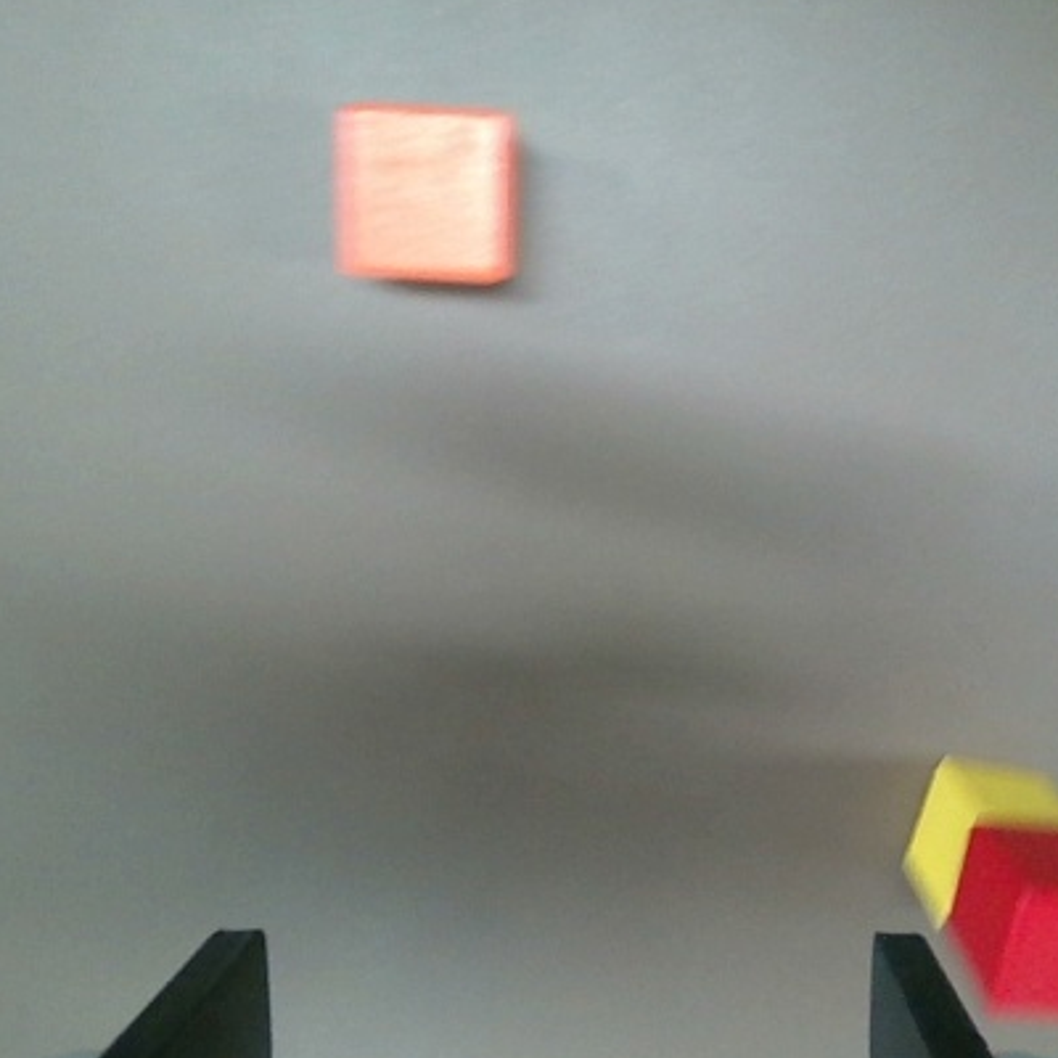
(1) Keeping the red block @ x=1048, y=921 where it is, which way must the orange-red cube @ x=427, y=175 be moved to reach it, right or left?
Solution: Right.
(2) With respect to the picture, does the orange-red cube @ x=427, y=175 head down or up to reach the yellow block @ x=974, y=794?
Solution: Down.
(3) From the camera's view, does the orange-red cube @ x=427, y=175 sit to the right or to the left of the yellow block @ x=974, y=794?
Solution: Left.
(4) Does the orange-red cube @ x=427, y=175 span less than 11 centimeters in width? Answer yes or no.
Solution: Yes.
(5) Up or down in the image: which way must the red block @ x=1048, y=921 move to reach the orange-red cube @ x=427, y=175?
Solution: Up.
